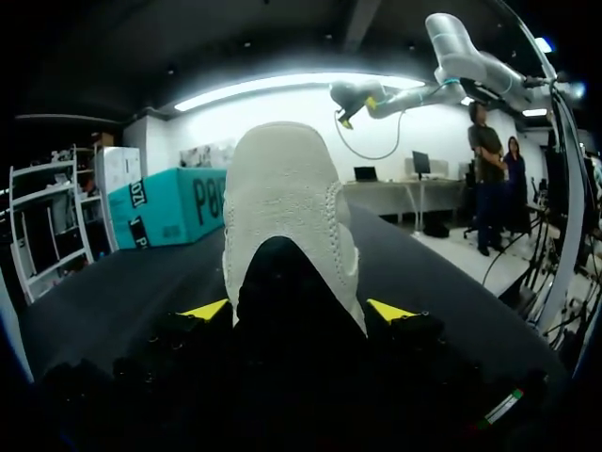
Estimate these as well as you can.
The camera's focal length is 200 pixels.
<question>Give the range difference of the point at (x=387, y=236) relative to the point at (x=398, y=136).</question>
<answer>Approx. -8.4 ft</answer>
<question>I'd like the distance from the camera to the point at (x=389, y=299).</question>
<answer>Approx. 0.5 ft</answer>
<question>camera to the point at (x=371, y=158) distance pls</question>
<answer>Approx. 9.8 ft</answer>
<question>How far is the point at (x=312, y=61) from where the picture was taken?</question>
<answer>Approx. 7.3 ft</answer>
